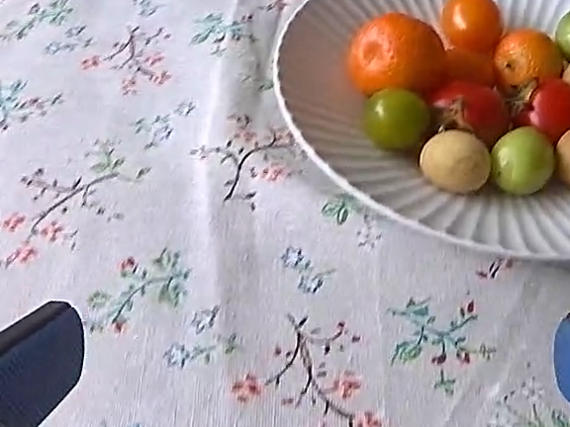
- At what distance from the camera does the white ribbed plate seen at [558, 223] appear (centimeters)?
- approx. 26.9 cm
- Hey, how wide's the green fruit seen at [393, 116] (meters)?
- approx. 0.027 m
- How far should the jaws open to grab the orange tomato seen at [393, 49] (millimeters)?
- approx. 41 mm
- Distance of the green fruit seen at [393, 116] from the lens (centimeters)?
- approx. 29.0 cm
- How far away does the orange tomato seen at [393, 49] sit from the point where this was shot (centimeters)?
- approx. 30.4 cm
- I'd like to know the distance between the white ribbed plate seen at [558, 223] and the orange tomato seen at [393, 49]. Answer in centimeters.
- approx. 9.8 cm
